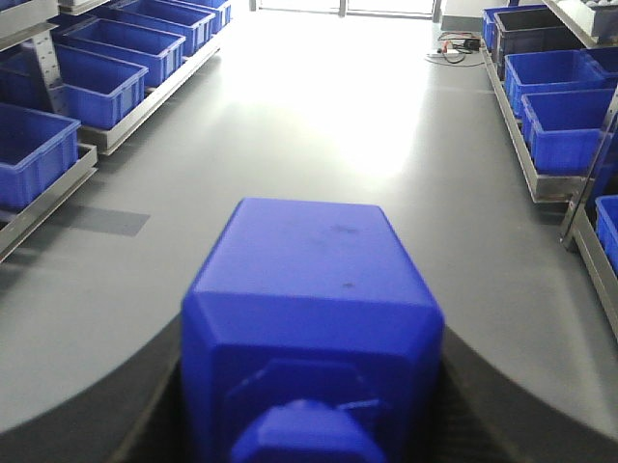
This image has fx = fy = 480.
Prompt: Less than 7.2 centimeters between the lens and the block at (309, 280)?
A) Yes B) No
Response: B

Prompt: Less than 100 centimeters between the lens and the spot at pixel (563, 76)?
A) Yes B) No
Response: B

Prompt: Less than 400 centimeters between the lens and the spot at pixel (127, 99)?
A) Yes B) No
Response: A

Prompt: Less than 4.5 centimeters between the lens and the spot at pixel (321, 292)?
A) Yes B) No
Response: B

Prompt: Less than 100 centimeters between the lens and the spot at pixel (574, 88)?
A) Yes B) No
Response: B

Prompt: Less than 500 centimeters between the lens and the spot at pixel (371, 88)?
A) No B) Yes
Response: B

